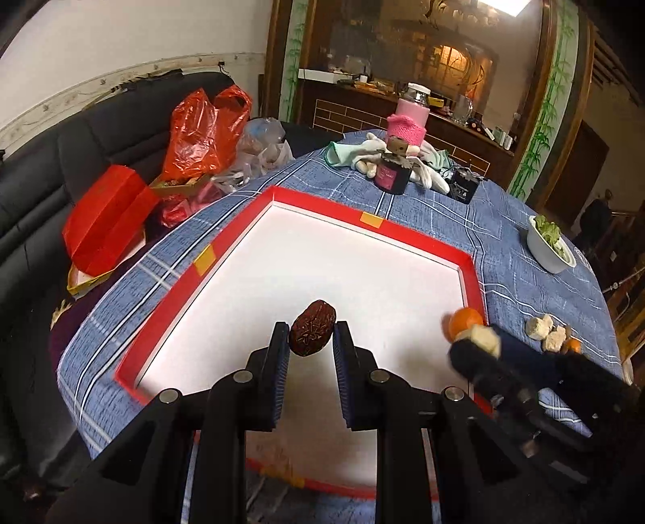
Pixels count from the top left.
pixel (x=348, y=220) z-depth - 28.6 cm
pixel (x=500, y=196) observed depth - 48.9 cm
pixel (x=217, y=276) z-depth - 21.5 cm
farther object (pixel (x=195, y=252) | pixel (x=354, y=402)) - Pixel (x=195, y=252)
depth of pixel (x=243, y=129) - 67.3 cm
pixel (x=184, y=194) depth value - 67.1 cm
